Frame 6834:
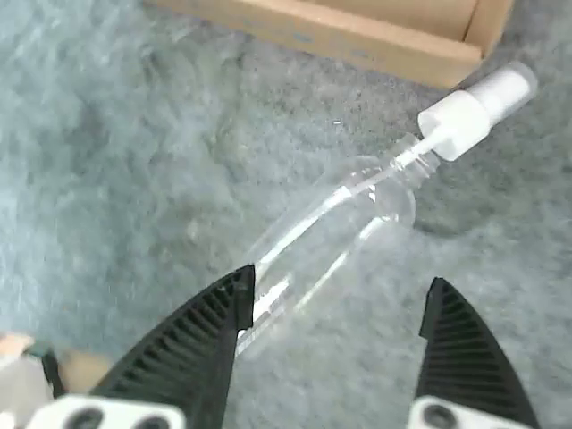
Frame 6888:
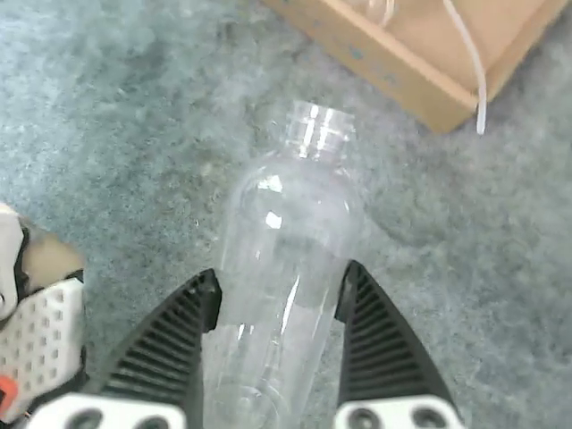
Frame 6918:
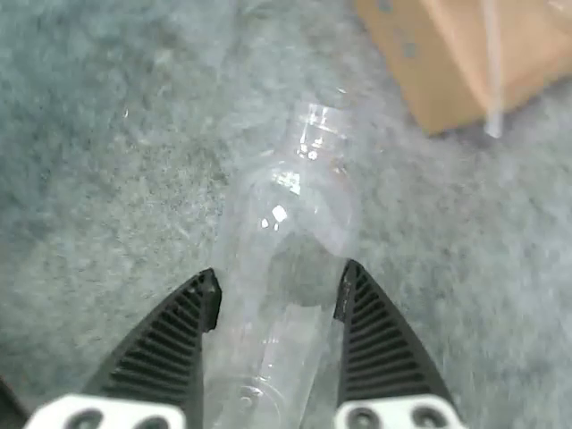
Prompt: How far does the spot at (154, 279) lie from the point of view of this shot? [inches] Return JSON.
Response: {"answer_in": 8}

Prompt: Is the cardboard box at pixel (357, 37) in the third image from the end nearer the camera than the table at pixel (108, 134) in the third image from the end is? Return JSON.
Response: {"answer": true}

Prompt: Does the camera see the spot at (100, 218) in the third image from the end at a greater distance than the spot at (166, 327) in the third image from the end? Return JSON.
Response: {"answer": true}

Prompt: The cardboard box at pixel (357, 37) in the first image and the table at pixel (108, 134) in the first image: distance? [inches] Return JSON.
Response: {"answer_in": 5}

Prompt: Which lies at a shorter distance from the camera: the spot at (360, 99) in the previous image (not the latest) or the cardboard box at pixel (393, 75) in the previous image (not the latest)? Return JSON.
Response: {"answer": "cardboard box at pixel (393, 75) in the previous image (not the latest)"}

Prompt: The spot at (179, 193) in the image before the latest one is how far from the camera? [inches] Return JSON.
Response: {"answer_in": 9}

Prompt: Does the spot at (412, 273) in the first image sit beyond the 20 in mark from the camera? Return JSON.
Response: {"answer": false}

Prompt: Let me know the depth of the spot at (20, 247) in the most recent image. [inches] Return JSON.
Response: {"answer_in": 7}

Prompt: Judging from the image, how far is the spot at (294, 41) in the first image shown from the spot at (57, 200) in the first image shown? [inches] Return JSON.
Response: {"answer_in": 6}

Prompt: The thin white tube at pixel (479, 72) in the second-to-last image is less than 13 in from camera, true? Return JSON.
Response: {"answer": true}

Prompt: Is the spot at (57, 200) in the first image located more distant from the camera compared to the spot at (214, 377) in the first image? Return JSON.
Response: {"answer": true}

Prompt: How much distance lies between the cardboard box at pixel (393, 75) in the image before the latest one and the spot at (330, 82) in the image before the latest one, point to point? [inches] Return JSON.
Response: {"answer_in": 2}

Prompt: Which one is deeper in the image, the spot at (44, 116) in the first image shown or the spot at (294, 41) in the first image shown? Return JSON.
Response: {"answer": "spot at (44, 116) in the first image shown"}

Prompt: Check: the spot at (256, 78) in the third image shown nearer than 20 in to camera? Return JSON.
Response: {"answer": true}

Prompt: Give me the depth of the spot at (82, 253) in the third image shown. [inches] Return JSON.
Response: {"answer_in": 8}

